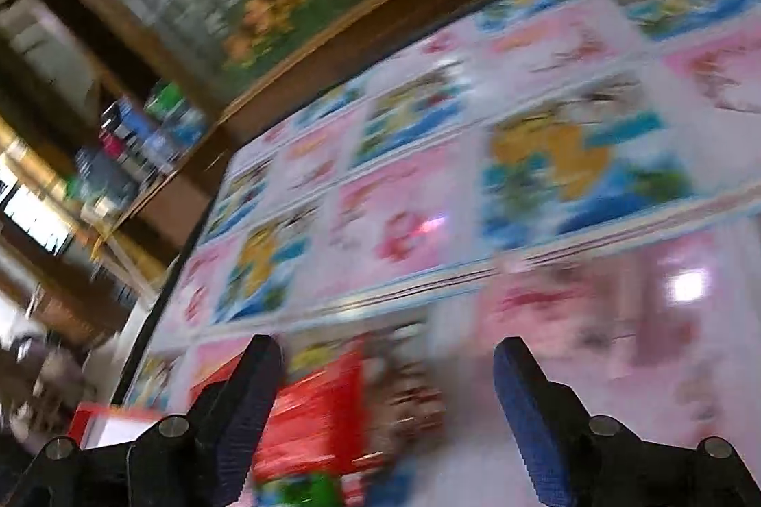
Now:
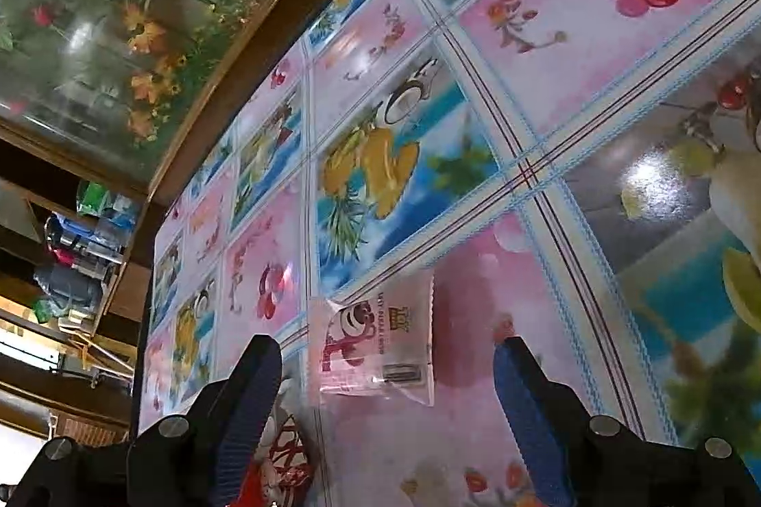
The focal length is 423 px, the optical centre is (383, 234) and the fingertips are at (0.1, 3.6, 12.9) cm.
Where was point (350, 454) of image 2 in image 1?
[486, 413]
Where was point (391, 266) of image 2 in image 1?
[577, 244]
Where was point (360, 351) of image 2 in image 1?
[558, 308]
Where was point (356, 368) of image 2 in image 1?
[543, 325]
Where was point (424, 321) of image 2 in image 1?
[615, 299]
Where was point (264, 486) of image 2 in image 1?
[369, 430]
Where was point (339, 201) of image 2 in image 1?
[512, 173]
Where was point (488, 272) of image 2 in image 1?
[681, 273]
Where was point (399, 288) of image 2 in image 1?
[587, 265]
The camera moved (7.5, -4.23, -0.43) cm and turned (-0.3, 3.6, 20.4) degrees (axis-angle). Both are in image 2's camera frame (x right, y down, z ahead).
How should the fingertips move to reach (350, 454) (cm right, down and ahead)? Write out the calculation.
In image 1: (486, 413)
Lens distortion: too large to triangulate
Depth ≈ 17.7 cm
Right of the camera ≈ -1.5 cm
Down from the camera ≈ 10.2 cm
From the fingertips = (right, down, depth) - fingertips = (-1.5, 10.2, 17.7) - (0.1, 3.6, 12.9) = (-1.6, 6.6, 4.8) cm
Between the fingers? no
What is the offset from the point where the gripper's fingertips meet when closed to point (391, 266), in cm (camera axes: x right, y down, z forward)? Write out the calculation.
In image 1: (577, 244)
Lens distortion: too large to triangulate
Depth ≈ 20.5 cm
Right of the camera = (x - centre x) · depth / focal length = (391 - 383) · 20.5 / 423 = 0.4 cm
Down from the camera = (y - centre y) · depth / focal length = (266 - 234) · 20.5 / 423 = 1.6 cm
From the fingertips = (right, down, depth) - fingertips = (0.4, 1.6, 20.5) - (0.1, 3.6, 12.9) = (0.3, -2.0, 7.6) cm
Between the fingers? no
